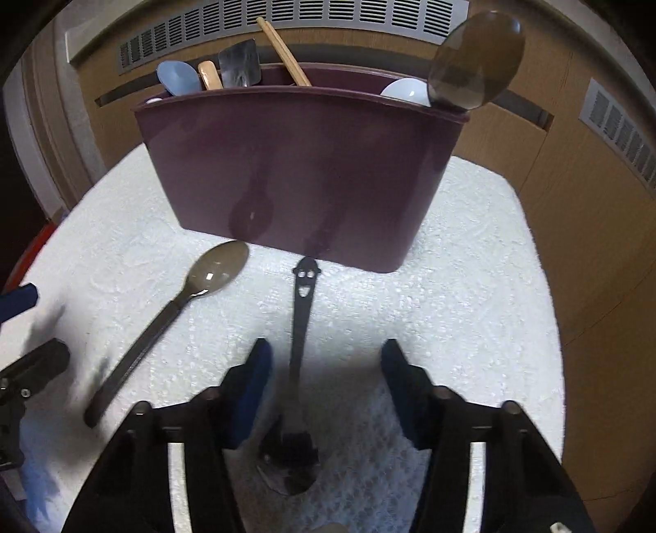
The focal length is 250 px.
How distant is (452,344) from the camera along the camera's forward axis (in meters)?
0.13

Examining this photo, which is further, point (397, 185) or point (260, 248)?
point (260, 248)

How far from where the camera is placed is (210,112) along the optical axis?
91mm

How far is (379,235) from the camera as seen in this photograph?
0.435 ft

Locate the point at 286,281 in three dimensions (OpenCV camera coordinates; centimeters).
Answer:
(-2.4, 0.2, 15.1)

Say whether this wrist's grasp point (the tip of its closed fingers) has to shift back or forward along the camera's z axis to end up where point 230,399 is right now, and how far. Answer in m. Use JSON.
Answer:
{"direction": "back", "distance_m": 0.054}

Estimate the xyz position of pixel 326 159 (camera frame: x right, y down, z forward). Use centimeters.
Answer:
(0.0, -5.3, 10.3)

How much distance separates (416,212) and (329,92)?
0.07 metres

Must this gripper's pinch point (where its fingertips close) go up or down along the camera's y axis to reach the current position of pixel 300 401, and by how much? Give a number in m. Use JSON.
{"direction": "down", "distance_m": 0.022}

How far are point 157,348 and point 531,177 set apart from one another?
46.8 cm

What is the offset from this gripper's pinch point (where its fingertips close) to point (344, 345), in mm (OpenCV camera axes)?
(8, -2, 1)

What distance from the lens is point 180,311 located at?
0.13 meters

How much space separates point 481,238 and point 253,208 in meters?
0.18

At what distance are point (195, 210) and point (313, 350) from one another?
0.12 metres

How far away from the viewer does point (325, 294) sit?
0.15 meters

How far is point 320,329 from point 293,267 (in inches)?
1.76

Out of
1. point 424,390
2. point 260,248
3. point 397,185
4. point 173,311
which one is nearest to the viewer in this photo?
point 424,390

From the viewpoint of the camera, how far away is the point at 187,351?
0.12m

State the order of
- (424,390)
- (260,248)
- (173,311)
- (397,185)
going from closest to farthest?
(424,390) < (397,185) < (173,311) < (260,248)

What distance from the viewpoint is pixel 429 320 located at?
139 millimetres

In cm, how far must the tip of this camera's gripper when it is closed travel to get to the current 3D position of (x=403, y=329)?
4.3

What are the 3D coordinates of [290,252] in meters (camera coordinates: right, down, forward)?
(-0.023, -0.017, 0.164)

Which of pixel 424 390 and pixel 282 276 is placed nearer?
pixel 424 390

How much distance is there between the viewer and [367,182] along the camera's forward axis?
4.26 inches

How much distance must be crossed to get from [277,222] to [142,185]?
204mm

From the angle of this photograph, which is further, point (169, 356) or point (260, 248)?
point (260, 248)

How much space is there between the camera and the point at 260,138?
0.329ft
